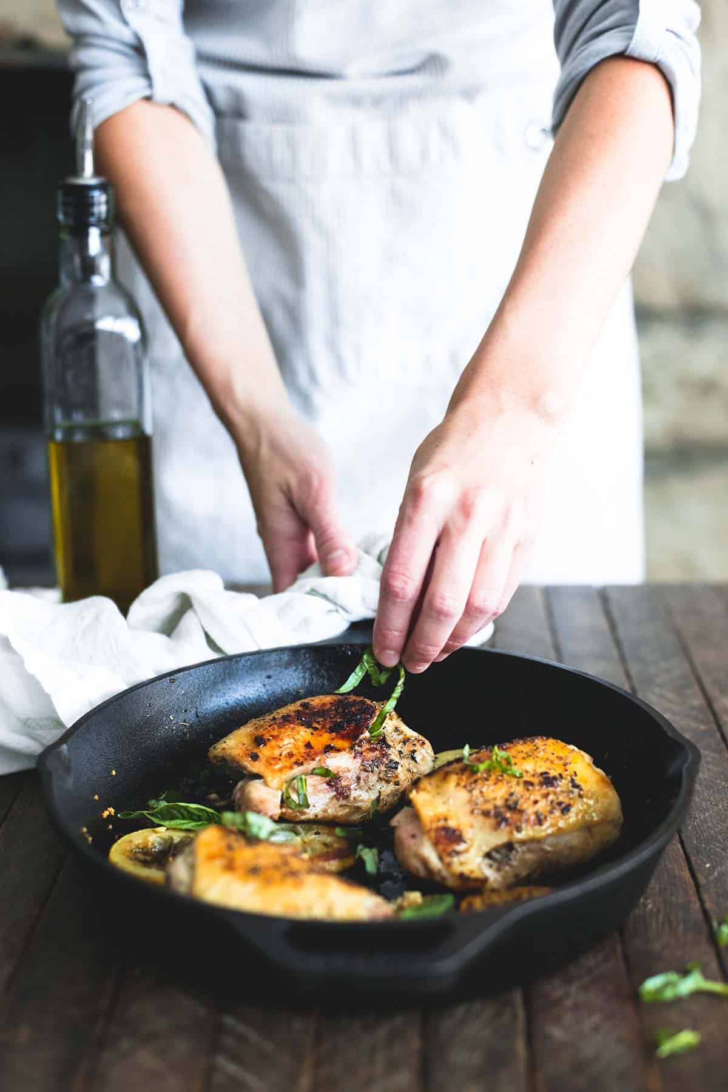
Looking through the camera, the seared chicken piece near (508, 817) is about 69 centimeters away.
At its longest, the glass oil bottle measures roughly 29 centimeters.
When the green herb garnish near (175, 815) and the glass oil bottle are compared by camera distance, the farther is the glass oil bottle.
